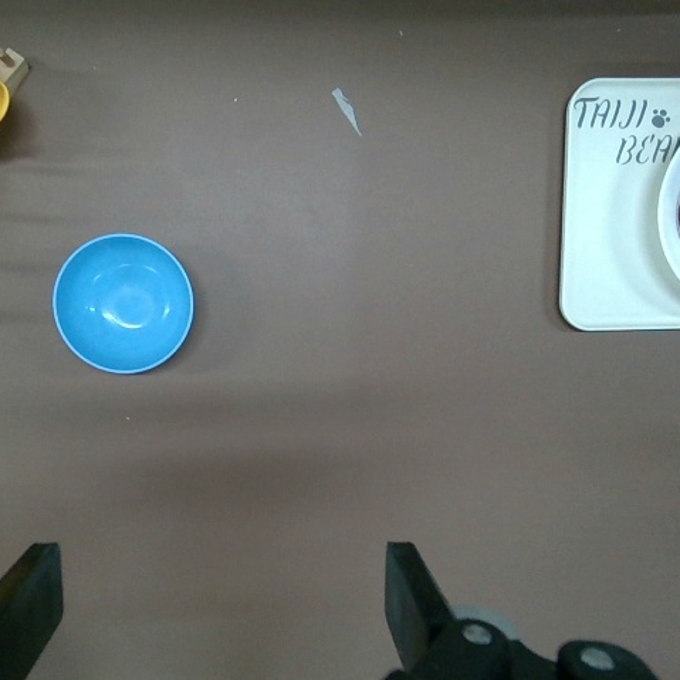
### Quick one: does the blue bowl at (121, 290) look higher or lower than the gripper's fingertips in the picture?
higher

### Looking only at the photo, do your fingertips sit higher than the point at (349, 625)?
yes

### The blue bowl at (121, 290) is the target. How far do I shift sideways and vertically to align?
13.2 centimeters to the left; 8.5 centimeters up

